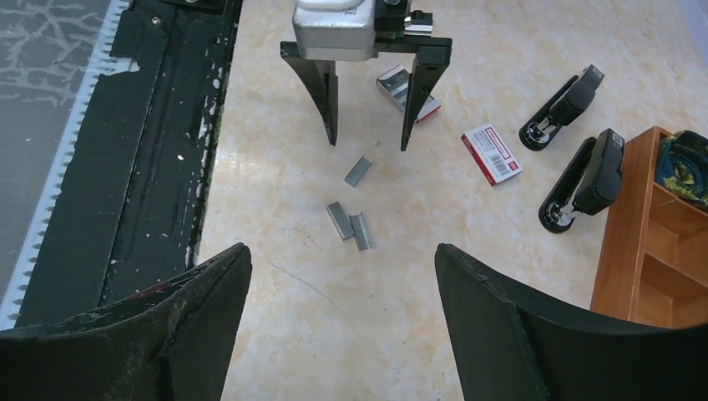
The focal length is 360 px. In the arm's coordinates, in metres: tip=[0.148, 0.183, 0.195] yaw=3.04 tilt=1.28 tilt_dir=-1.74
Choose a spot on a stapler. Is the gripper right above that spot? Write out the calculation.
Stapler: pixel (594, 167)
Where the gripper would land: (303, 308)
Offset right in the picture ≈ 0.285 m
Offset up in the picture ≈ 0.141 m
Picture right, in the arm's axes = (cos(yaw), sin(yaw)) = (cos(3.04), sin(3.04)) = (-0.995, 0.101)
Picture up, in the arm's axes = (-sin(yaw), cos(yaw)) = (-0.101, -0.995)
Move = offset right × picture right + offset up × picture up = 0.285 × (-0.995, 0.101) + 0.141 × (-0.101, -0.995) = (-0.298, -0.112) m
Target = tip + move = (0.148, 0.183) + (-0.298, -0.112) = (-0.150, 0.071) m
Distance to move = √((-0.298)² + (-0.112)²) = 0.318 m
Lined up (within 0.02 m)? 0.318 ≥ 0.02, so no
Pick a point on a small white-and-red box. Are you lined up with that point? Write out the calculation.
Small white-and-red box: pixel (500, 166)
Where the gripper would land: (303, 308)
Offset right in the picture ≈ 0.207 m
Offset up in the picture ≈ 0.155 m
Picture right, in the arm's axes = (cos(yaw), sin(yaw)) = (cos(3.04), sin(3.04)) = (-0.995, 0.101)
Picture up, in the arm's axes = (-sin(yaw), cos(yaw)) = (-0.101, -0.995)
Move = offset right × picture right + offset up × picture up = 0.207 × (-0.995, 0.101) + 0.155 × (-0.101, -0.995) = (-0.222, -0.133) m
Target = tip + move = (0.148, 0.183) + (-0.222, -0.133) = (-0.074, 0.050) m
Distance to move = √((-0.222)² + (-0.133)²) = 0.259 m
Lined up (within 0.02 m)? 0.259 ≥ 0.02, so no
